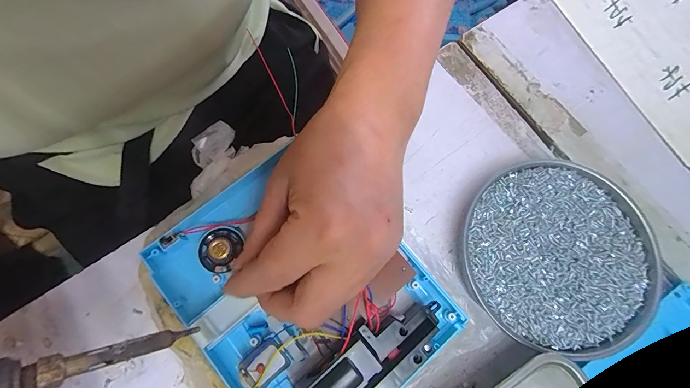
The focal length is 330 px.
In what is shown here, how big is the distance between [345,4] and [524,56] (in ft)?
2.509

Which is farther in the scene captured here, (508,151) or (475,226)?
(508,151)

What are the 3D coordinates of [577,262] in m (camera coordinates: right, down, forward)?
(0.170, 0.050, 0.244)

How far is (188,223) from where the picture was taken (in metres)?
0.218

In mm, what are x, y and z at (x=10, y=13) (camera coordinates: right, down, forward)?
(-150, -81, 150)

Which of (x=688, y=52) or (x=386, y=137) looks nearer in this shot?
(x=386, y=137)

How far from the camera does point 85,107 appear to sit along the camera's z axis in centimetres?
19.9

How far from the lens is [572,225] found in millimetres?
252

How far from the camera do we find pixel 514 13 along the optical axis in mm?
310

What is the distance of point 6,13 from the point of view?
0.149 metres

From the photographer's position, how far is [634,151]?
0.274m

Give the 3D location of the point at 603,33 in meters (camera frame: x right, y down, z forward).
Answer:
(0.241, -0.150, 0.311)

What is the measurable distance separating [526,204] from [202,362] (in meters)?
0.247

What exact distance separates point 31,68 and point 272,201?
13.7cm

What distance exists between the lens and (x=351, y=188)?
0.152m

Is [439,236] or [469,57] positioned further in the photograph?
[469,57]

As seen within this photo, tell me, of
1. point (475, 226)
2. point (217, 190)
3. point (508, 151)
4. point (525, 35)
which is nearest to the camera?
point (217, 190)

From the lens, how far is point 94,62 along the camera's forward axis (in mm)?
183

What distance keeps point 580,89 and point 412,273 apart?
230mm

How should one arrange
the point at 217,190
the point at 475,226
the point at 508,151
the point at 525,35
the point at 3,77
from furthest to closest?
1. the point at 525,35
2. the point at 508,151
3. the point at 475,226
4. the point at 217,190
5. the point at 3,77

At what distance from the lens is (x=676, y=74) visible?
298 millimetres

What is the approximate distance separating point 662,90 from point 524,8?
0.463ft

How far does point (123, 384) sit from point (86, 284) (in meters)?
0.075
